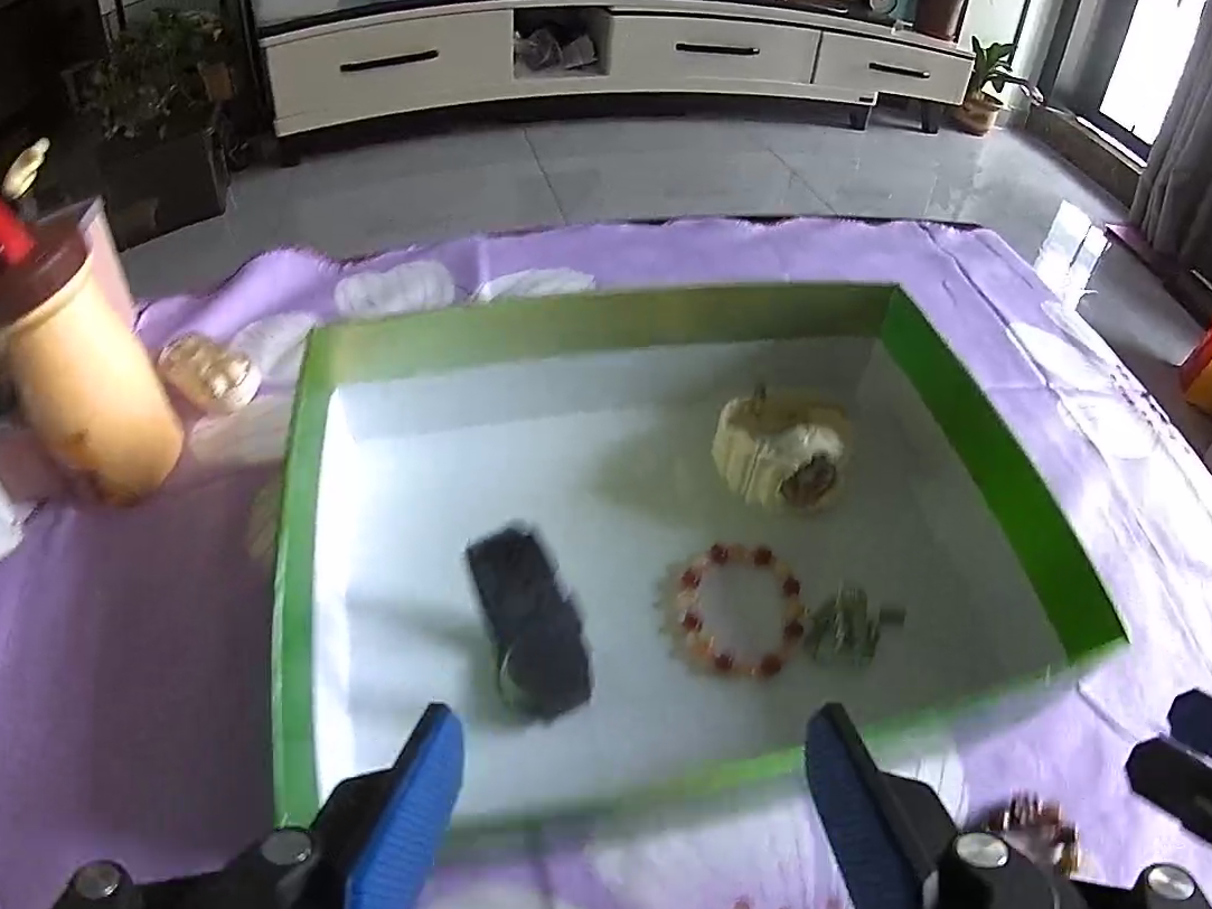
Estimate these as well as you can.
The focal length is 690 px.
<question>left or right: which way must the green box at [1002, 456] shift to be centred horizontally in the frame?</question>
<answer>left</answer>
<question>The tan bottle is the target. Which way does the green box at [1002, 456] have to move in the image to reach it, right or left?</question>
<answer>left</answer>
<question>Pretend the robot grabs the cream watch and brings it to the tan bottle. Does the gripper carry it left or right in the frame?</question>
<answer>left</answer>
<question>Going by the image alone, is the TV cabinet at [621, 58] on the right or the left of the small green trinket?</question>
<answer>left</answer>
<question>Relative to the camera, is the small green trinket closer or farther than the TV cabinet at [621, 58]?</question>
<answer>closer</answer>
<question>In comparison to the tan bottle, how is the TV cabinet at [621, 58] placed relative to the camera: farther or closer?</question>
<answer>farther</answer>
<question>depth check: moving the cream watch to the TV cabinet at [621, 58], does it go closer to the camera or farther from it?</question>
<answer>farther</answer>
<question>To land on the tan bottle, should the small green trinket move up or down on screen?</question>
<answer>up</answer>
